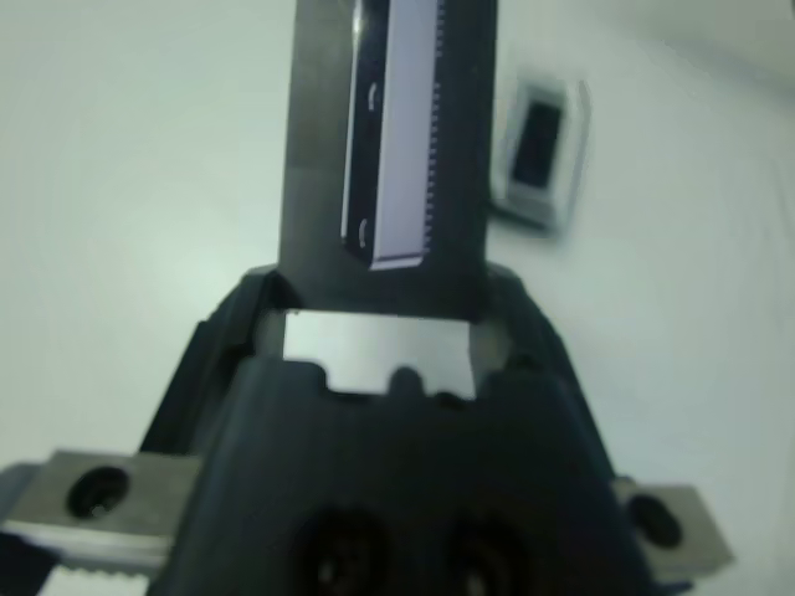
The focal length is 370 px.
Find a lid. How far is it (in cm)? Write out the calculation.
Location: (399, 135)
Endpoints: (287, 153), (488, 160)
Size in the image = sqrt((488 - 287)^2 + (160 - 153)^2) = 201 px
Actual size ≈ 5.3 cm
Distance = focal length * actual size / size in the image = 370 * 5.3 / 201 = 9.8 cm
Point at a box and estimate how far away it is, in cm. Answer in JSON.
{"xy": [543, 157], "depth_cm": 20.7}
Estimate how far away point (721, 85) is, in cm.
27.4
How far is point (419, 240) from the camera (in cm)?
9.7
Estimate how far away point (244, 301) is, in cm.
8.8
